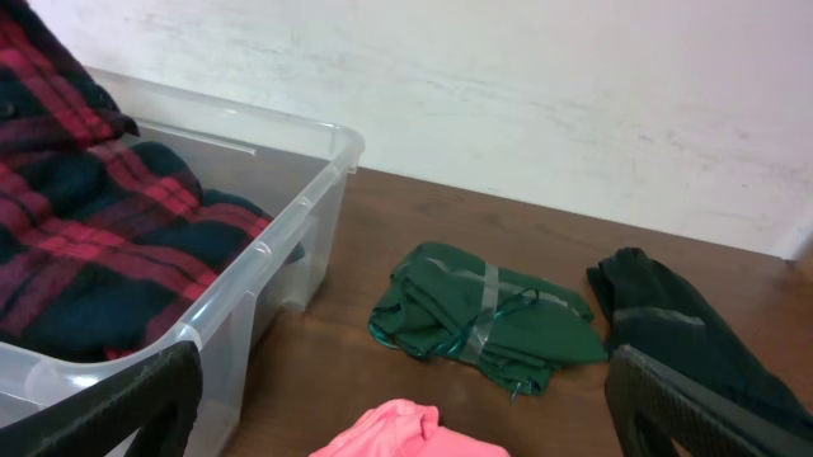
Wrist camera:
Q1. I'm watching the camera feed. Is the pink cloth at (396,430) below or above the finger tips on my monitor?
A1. below

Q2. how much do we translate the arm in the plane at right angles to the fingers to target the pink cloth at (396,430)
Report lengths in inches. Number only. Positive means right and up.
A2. (-0.1, -5.1)

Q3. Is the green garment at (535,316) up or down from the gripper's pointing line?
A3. down

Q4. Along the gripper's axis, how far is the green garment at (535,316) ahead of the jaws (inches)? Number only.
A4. 7.5

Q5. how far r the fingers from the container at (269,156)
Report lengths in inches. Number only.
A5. 12.0

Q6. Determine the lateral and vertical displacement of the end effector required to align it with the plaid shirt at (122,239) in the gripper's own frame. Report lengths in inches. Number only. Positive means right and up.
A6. (-6.4, -1.3)

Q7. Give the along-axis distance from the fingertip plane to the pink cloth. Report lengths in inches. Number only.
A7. 3.6

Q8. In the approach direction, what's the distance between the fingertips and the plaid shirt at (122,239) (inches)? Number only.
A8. 5.5

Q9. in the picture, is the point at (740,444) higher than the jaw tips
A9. no

